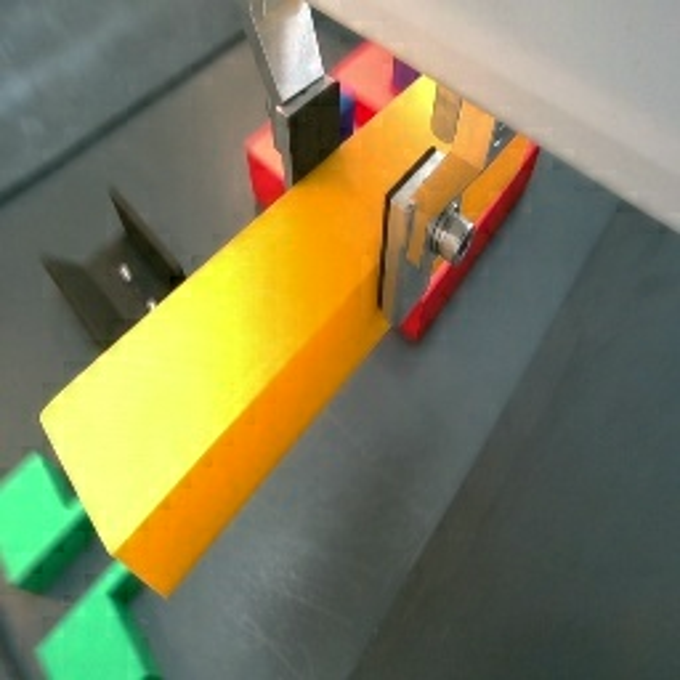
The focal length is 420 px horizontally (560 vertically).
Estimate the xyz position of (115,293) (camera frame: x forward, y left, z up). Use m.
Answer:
(0.419, 0.221, 0.035)

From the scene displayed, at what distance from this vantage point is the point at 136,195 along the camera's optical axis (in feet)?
1.604

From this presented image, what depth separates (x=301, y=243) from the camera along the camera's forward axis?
14.6 centimetres

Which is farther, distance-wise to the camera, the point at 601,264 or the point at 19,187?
the point at 19,187

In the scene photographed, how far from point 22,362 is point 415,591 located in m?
0.388

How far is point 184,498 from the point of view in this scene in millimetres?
112

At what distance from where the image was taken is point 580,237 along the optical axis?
451 millimetres

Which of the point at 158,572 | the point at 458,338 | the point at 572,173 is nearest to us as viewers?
the point at 158,572

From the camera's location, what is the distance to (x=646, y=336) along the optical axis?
307mm

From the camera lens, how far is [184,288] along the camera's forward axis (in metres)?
0.136

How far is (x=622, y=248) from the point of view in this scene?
0.401 m

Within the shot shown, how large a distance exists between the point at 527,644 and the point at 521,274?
0.291 m

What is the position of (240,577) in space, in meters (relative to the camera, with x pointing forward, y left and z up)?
(0.311, 0.069, -0.135)

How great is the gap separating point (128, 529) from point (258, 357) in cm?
4.8

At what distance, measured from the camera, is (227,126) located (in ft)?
1.777

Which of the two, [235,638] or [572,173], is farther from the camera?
[572,173]

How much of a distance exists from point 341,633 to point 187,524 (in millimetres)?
217

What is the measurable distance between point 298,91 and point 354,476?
0.248m

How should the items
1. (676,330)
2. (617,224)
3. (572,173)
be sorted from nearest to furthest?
(676,330)
(617,224)
(572,173)

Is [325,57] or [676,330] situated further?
[325,57]

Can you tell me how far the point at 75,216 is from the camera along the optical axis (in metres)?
0.475

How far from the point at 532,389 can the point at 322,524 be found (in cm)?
19.5

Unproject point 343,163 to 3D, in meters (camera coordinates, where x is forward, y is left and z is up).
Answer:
(0.166, -0.005, 0.053)
